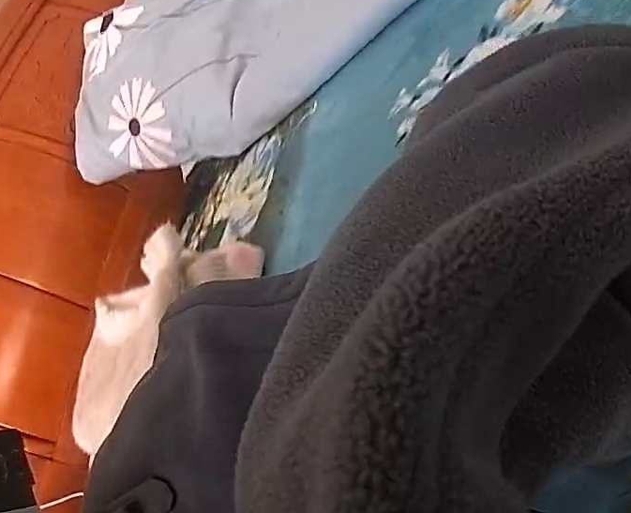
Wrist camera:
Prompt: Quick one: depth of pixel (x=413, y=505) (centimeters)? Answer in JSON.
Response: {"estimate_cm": 6.4}

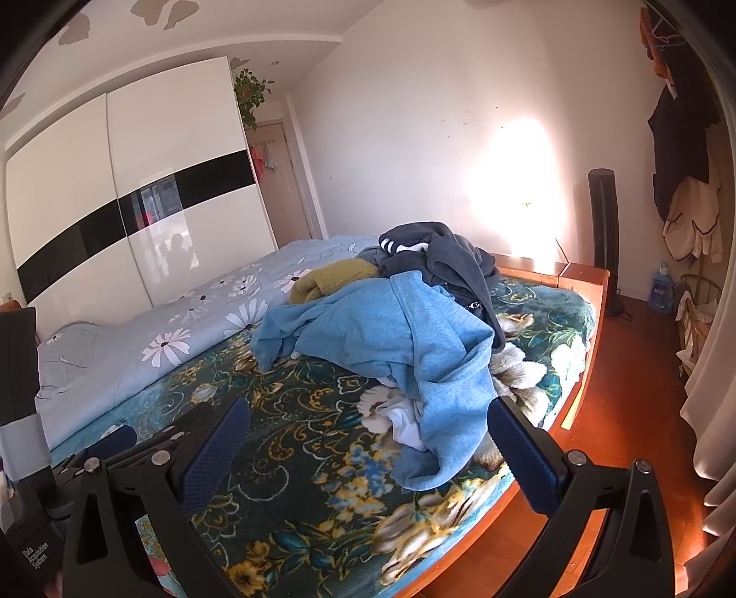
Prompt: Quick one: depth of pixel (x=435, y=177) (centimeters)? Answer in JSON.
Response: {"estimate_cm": 185.2}

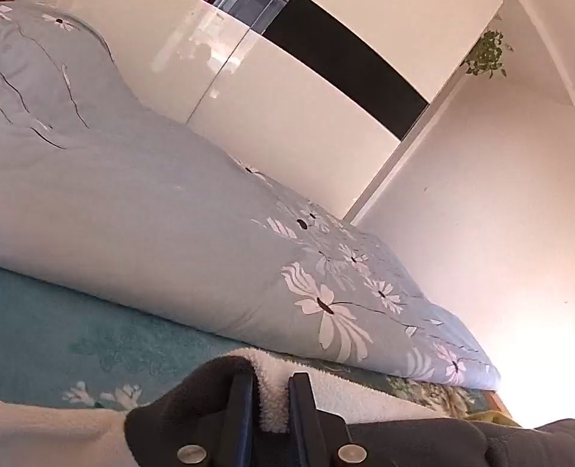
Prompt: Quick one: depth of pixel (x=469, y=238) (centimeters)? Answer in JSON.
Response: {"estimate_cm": 253.7}

